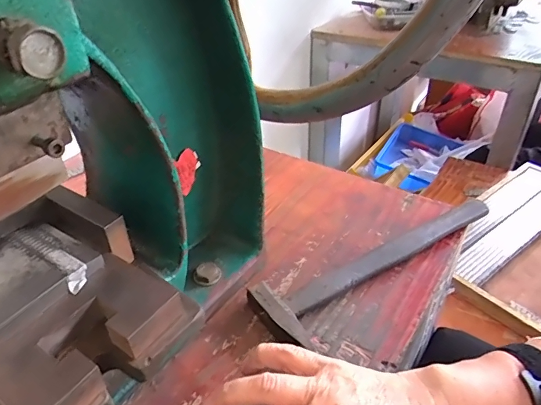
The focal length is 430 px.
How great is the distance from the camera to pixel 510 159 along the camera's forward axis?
1049 millimetres

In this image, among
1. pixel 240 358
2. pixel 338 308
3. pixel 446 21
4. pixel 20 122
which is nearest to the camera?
pixel 20 122

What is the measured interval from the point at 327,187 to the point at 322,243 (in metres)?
0.104

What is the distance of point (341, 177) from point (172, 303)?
1.105 ft

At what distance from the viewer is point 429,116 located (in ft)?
5.192

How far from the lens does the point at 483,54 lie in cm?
89.5

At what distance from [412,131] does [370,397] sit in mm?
1455

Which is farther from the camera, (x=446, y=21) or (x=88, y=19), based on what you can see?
(x=446, y=21)

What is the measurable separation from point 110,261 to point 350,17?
1.006 m

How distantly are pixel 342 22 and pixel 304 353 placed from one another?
0.985 metres

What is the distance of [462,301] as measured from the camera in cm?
66.2

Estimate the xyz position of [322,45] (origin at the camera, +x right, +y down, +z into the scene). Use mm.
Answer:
(129, -392, 1089)

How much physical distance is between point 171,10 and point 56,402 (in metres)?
0.252

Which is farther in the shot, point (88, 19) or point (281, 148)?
point (281, 148)

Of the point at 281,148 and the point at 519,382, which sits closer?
the point at 519,382

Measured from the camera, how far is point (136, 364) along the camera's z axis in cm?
24.7

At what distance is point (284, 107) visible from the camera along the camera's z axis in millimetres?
391

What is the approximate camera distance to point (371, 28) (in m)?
1.093

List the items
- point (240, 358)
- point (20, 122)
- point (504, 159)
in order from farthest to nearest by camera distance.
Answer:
1. point (504, 159)
2. point (240, 358)
3. point (20, 122)

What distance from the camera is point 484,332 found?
63.1cm

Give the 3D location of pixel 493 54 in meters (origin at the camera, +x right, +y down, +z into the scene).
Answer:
(0.453, -0.301, 0.901)

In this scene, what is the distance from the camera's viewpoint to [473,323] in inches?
25.18

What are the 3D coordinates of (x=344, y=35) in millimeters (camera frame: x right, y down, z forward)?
(177, -402, 1051)
